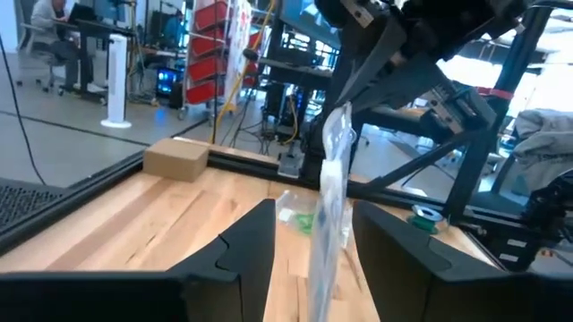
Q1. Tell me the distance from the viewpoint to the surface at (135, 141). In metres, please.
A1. I'd say 2.836 metres.

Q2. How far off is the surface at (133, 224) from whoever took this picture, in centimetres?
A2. It's about 43.0 centimetres away.

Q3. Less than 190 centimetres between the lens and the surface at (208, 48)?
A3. no

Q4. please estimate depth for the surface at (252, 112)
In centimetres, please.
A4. 397.6 centimetres or so.

